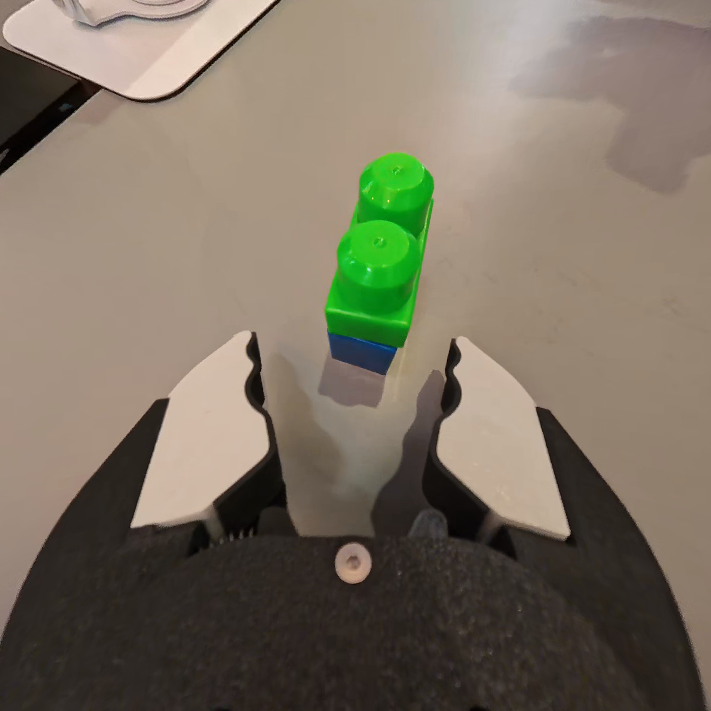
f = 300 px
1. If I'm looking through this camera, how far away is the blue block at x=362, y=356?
About 13.9 centimeters.
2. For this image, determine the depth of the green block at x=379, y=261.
About 9.0 centimeters.
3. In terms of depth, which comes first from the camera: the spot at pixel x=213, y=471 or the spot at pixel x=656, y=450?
The spot at pixel x=213, y=471.
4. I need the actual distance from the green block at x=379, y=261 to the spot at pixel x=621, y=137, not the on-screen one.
About 26.1 centimeters.
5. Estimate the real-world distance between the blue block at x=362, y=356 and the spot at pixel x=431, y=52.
About 27.4 centimeters.
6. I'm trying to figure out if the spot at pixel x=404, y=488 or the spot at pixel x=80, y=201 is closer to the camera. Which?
The spot at pixel x=404, y=488.
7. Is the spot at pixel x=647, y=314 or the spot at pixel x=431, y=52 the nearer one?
The spot at pixel x=647, y=314.
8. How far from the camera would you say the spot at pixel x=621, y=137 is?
About 21.9 centimeters.
